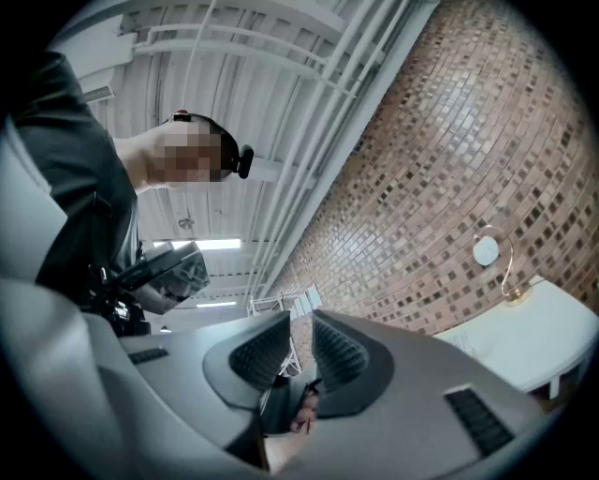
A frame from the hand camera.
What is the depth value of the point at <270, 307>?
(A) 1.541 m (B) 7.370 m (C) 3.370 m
(C) 3.370 m
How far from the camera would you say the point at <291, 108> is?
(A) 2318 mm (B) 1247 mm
(B) 1247 mm
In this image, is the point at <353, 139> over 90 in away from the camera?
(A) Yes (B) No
(B) No
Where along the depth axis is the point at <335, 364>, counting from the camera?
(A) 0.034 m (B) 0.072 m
(B) 0.072 m
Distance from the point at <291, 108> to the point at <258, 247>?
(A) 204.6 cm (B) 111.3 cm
(A) 204.6 cm
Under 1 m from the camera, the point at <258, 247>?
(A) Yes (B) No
(B) No
